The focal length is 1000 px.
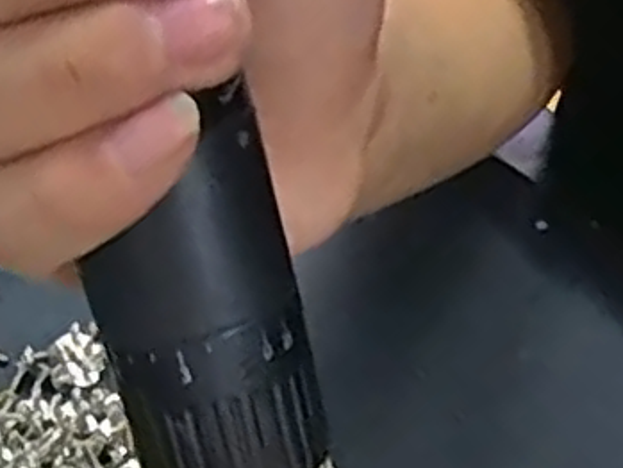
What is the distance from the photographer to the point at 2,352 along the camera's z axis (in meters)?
0.29

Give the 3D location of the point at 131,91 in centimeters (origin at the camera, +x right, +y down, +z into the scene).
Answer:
(-2.5, -1.9, 13.4)

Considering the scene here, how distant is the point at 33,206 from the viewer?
0.455 feet

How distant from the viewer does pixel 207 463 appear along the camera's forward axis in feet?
0.52

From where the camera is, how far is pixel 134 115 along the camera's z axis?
0.14 meters

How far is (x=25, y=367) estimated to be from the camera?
0.941 ft

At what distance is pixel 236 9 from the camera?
0.448 ft

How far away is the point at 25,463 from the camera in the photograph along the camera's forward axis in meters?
0.26

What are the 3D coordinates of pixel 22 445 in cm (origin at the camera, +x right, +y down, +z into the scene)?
(-7.9, 5.8, 26.4)

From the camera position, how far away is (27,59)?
0.13 meters

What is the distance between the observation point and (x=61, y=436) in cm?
26.7

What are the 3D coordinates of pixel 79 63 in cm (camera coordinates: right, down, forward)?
(-3.1, -2.3, 13.1)
